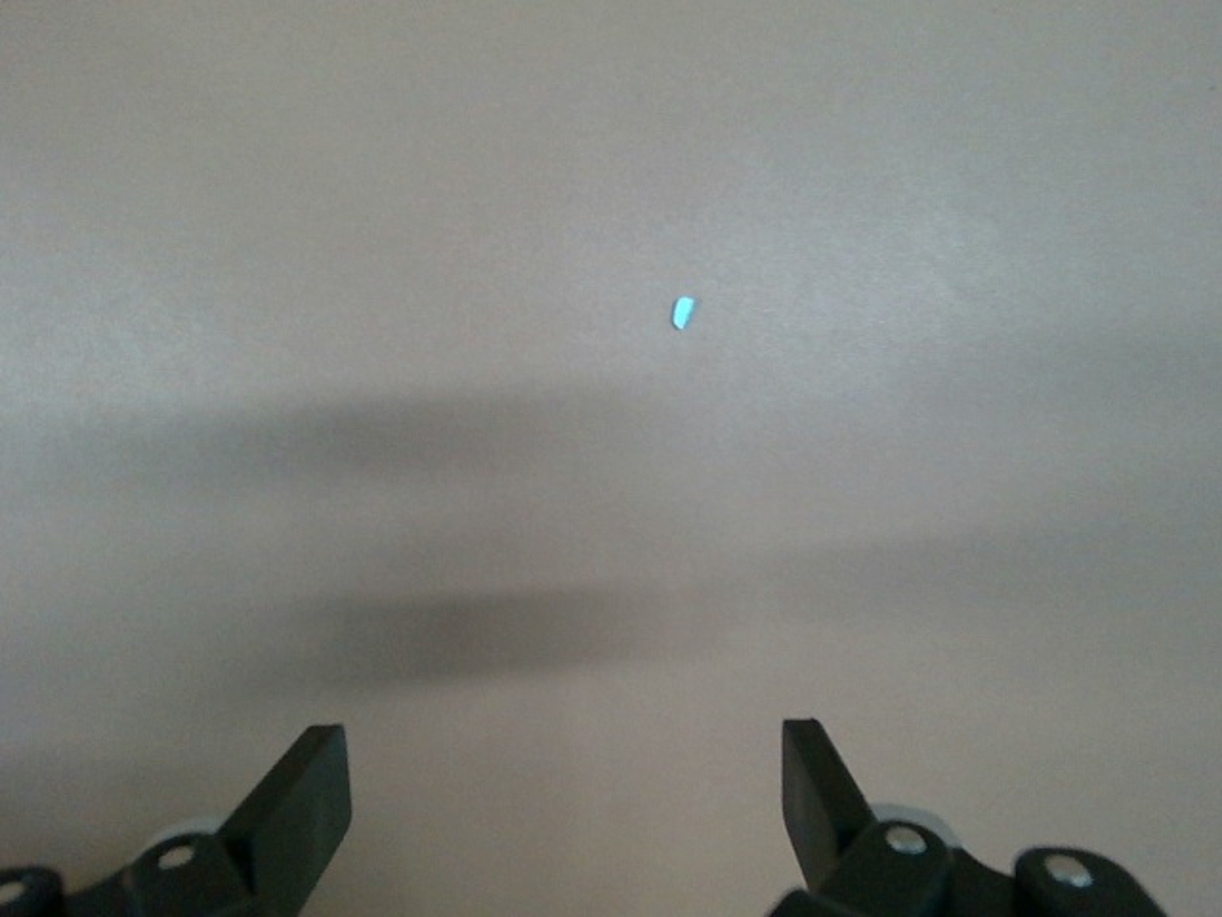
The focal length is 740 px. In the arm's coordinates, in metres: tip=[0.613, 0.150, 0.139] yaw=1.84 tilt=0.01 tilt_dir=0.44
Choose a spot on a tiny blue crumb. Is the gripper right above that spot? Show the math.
Tiny blue crumb: at (684, 306)
Spot straight below the gripper: (584, 563)
Error right in the image ≈ 0.041 m
Error up in the image ≈ 0.103 m
Image right, in the arm's axes = (cos(yaw), sin(yaw)) = (cos(1.84), sin(1.84)) = (-0.266, 0.964)
Image up, in the arm's axes = (-sin(yaw), cos(yaw)) = (-0.964, -0.266)
Move = error right · image right + error up · image up = 0.041 · (-0.266, 0.964) + 0.103 · (-0.964, -0.266) = (-0.110, 0.012) m
Target = tip + move = (0.613, 0.150) + (-0.110, 0.012) = (0.503, 0.162) m
Distance to move = √((-0.110)² + 0.012²) = 0.111 m
Lined up (within 0.02 m)? 0.111 ≥ 0.02, so no
